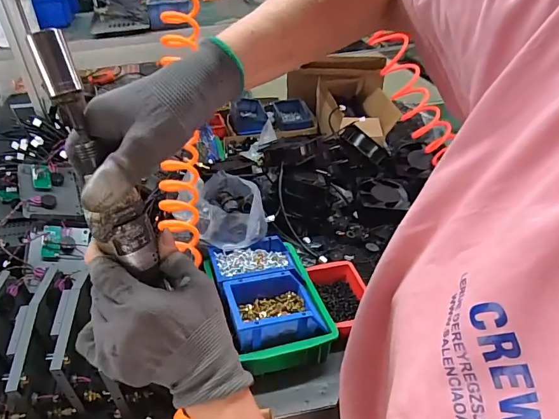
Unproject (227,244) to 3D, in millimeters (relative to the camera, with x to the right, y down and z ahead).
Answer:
(-100, 67, 734)

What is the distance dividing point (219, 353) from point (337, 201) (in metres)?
0.725

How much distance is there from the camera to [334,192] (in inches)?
38.32

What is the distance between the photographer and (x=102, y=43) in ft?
2.744

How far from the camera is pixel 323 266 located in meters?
0.790

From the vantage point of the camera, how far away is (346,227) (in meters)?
0.877

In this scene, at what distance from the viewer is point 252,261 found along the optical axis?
724mm

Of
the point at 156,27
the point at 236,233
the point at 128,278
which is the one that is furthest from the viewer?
the point at 156,27

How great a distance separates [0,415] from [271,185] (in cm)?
67.9

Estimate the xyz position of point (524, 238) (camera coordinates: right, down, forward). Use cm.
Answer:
(11.8, 1.5, 21.3)

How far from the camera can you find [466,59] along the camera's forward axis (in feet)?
0.969

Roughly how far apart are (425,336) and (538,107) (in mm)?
147

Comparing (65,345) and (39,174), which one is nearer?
(65,345)

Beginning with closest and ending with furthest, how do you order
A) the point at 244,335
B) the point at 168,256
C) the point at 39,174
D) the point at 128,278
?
1. the point at 128,278
2. the point at 168,256
3. the point at 244,335
4. the point at 39,174

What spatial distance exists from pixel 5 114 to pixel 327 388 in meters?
1.567

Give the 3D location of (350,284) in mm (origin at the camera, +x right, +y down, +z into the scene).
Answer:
(133, 148, 791)

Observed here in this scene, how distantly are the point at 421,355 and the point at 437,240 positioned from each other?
0.076 meters

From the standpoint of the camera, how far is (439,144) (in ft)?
3.228

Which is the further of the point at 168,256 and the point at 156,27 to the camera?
the point at 156,27

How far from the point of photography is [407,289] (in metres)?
0.302

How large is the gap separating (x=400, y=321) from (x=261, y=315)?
38.3 centimetres

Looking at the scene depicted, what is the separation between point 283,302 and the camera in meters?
0.683

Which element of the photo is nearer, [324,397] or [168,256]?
[168,256]
